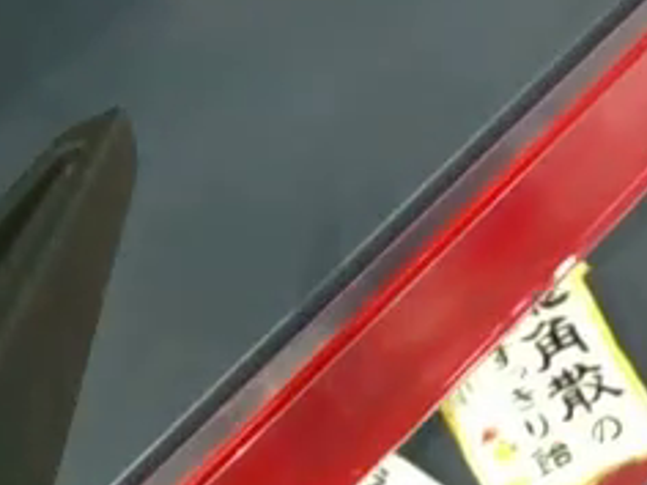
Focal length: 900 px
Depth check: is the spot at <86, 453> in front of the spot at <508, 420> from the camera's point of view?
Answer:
yes
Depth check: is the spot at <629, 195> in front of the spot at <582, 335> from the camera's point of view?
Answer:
yes
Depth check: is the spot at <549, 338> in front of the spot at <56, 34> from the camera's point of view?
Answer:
no
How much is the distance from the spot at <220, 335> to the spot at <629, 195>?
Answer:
about 4.8 inches
